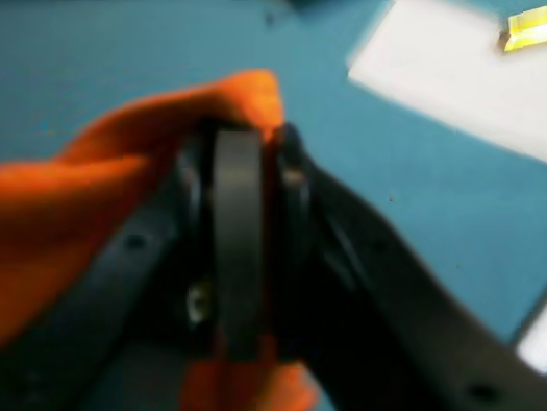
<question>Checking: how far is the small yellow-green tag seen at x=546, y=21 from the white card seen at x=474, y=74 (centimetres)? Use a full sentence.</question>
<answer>The distance of the small yellow-green tag seen at x=546, y=21 from the white card seen at x=474, y=74 is about 5.6 cm.</answer>
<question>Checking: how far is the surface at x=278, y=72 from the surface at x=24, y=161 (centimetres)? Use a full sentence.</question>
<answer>The distance of the surface at x=278, y=72 from the surface at x=24, y=161 is about 17.7 cm.</answer>
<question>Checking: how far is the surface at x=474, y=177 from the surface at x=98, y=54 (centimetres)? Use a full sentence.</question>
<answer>The distance of the surface at x=474, y=177 from the surface at x=98, y=54 is about 26.0 cm.</answer>
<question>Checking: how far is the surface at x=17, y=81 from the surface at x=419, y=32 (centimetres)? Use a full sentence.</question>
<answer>The distance of the surface at x=17, y=81 from the surface at x=419, y=32 is about 27.6 cm.</answer>
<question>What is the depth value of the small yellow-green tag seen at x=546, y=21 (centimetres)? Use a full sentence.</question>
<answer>The distance from the camera to the small yellow-green tag seen at x=546, y=21 is 34.9 cm.</answer>
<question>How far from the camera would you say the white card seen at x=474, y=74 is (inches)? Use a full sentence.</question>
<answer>The z-distance from the camera to the white card seen at x=474, y=74 is 13.7 in.</answer>
